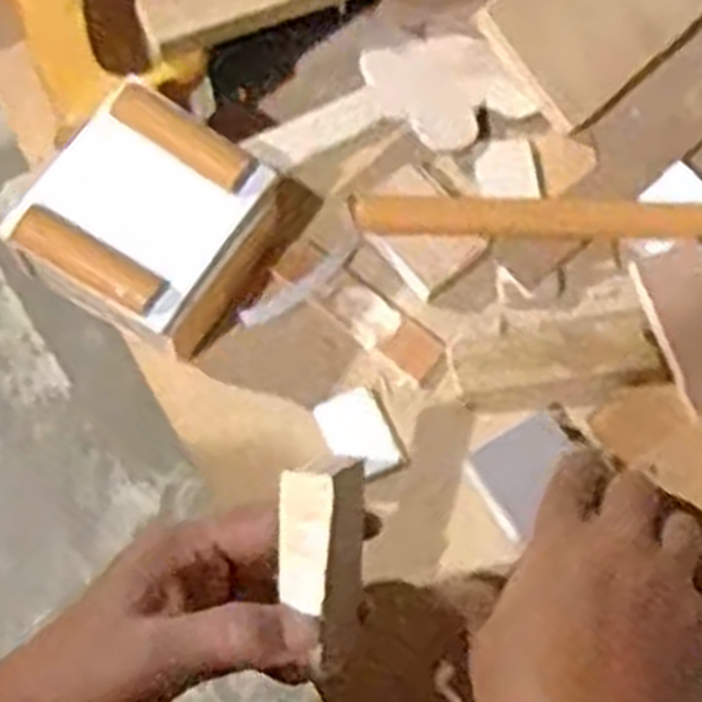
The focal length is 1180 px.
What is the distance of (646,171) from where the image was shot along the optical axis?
56.2 centimetres

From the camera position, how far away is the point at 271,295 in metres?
0.55

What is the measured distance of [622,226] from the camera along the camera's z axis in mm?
554

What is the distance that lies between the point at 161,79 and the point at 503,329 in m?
0.20

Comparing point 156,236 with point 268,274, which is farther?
point 268,274

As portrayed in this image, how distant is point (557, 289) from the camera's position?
0.55 m

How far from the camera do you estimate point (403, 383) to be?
0.54m

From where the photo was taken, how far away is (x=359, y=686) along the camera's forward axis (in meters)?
0.50

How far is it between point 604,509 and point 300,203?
21.0 centimetres

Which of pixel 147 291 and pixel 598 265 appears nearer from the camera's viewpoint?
pixel 147 291

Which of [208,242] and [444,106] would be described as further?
[444,106]

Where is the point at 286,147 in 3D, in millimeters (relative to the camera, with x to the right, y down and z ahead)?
(-29, -93, 547)

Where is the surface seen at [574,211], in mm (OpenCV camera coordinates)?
(106, -66, 554)

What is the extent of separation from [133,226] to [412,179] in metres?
0.14

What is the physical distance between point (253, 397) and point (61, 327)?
0.97 meters

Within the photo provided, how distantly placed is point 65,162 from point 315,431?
0.16 m

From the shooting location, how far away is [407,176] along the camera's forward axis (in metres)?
0.56

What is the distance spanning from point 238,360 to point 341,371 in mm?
47

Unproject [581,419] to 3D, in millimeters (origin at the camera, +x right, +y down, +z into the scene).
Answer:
(105, 31, 526)

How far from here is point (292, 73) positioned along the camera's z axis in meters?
0.59

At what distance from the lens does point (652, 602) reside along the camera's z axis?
40.8 cm
